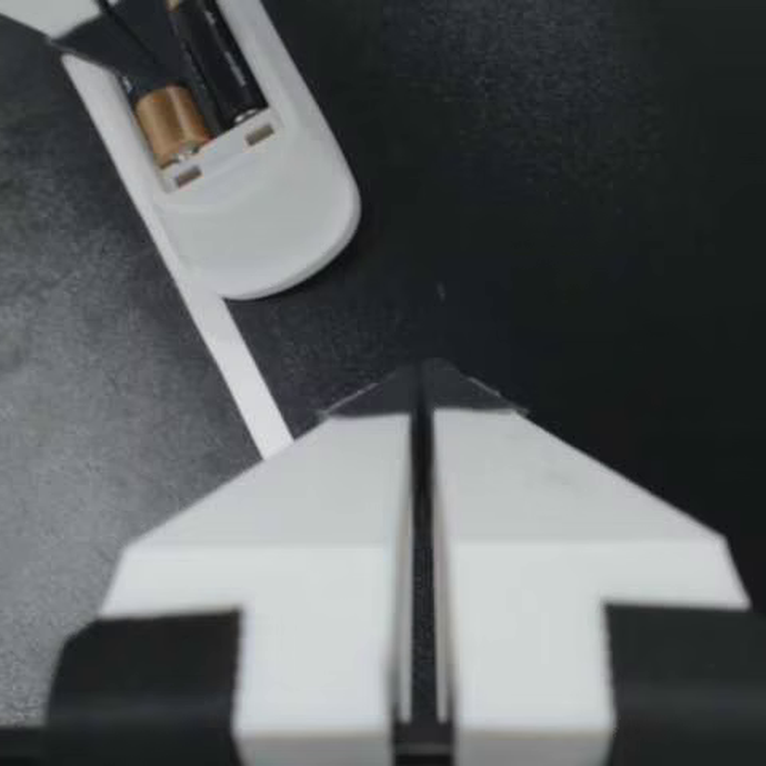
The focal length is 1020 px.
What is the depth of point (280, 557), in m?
0.067
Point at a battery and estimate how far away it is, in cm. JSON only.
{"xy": [219, 67], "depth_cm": 24.1}
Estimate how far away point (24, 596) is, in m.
0.265
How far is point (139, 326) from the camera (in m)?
0.265
